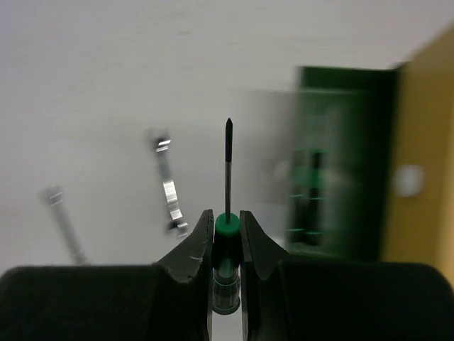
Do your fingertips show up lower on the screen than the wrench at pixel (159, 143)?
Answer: Yes
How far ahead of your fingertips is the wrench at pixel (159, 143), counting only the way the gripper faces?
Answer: Around 0.210 m
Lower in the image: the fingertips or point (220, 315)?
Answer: Point (220, 315)
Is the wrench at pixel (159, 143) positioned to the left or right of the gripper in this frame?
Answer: Left
